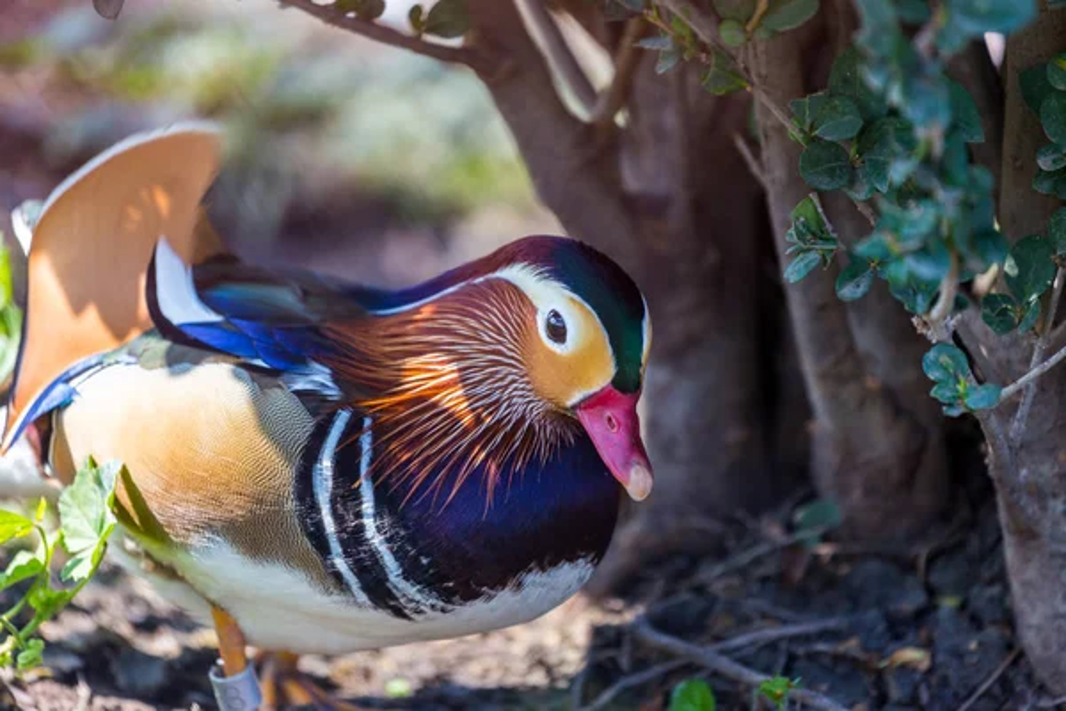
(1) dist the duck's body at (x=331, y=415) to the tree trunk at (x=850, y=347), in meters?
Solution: about 0.315m
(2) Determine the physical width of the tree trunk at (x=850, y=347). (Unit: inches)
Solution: about 2.6in
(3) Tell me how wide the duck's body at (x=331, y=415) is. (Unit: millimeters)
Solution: about 189mm
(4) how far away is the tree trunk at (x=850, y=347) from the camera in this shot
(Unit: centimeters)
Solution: about 110.1cm
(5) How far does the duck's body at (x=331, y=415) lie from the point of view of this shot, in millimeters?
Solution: about 939mm
